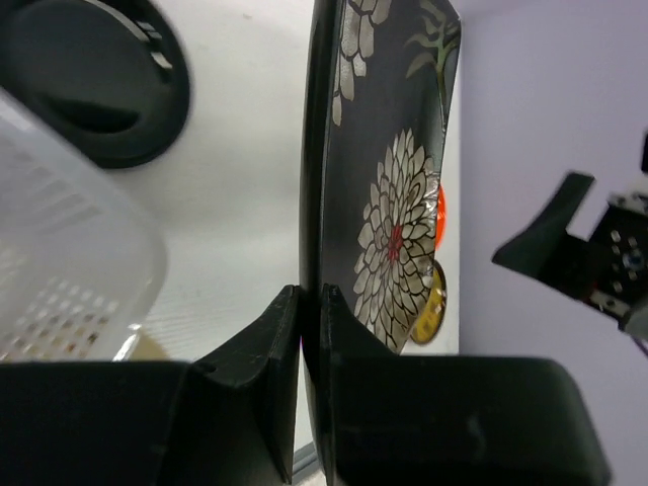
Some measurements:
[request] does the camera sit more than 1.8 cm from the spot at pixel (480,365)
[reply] Yes
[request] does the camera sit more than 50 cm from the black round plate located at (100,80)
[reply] No
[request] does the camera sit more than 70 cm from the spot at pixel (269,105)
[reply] No
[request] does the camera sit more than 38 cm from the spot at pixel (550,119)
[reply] Yes
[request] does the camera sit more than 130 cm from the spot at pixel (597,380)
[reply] No
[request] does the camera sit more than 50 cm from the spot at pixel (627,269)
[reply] No
